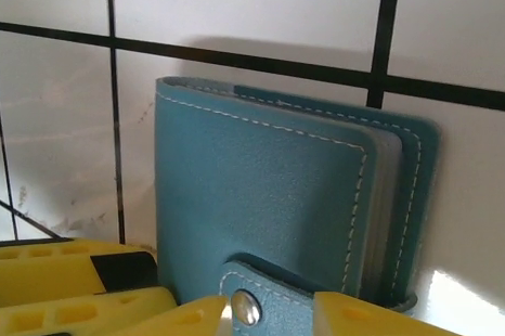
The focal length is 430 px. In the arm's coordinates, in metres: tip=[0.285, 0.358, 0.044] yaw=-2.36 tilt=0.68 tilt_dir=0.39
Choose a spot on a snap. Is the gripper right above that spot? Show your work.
Snap: at (247, 307)
Spot straight below the gripper: (291, 300)
Error right in the picture ~ -0.013 m
Error up in the picture ~ -0.007 m
Picture right, in the arm's axes = (cos(yaw), sin(yaw)) = (cos(-2.36), sin(-2.36)) = (-0.710, -0.704)
Picture up, in the arm's axes = (-sin(yaw), cos(yaw)) = (0.704, -0.710)
Move = error right * picture right + error up * picture up = -0.013 * (-0.710, -0.704) + (-0.007) * (0.704, -0.710) = (0.004, 0.014) m
Target = tip + move = (0.285, 0.358) + (0.004, 0.014) = (0.289, 0.372) m
Distance to move = sqrt(0.004**2 + 0.014**2) = 0.015 m
Lined up (within 0.02 m)? 0.015 < 0.02, so yes
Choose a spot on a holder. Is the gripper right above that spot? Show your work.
Holder: at (263, 186)
Spot straight below the gripper: (291, 300)
Error right in the picture ~ -0.009 m
Error up in the picture ~ 0.025 m
Picture right, in the arm's axes = (cos(yaw), sin(yaw)) = (cos(-2.36), sin(-2.36)) = (-0.710, -0.704)
Picture up, in the arm's axes = (-sin(yaw), cos(yaw)) = (0.704, -0.710)
Move = error right * picture right + error up * picture up = -0.009 * (-0.710, -0.704) + 0.025 * (0.704, -0.710) = (0.024, -0.011) m
Target = tip + move = (0.285, 0.358) + (0.024, -0.011) = (0.309, 0.347) m
Distance to move = sqrt(0.024**2 + (-0.011)**2) = 0.026 m
Lined up (within 0.02 m)? 0.026 >= 0.02, so no
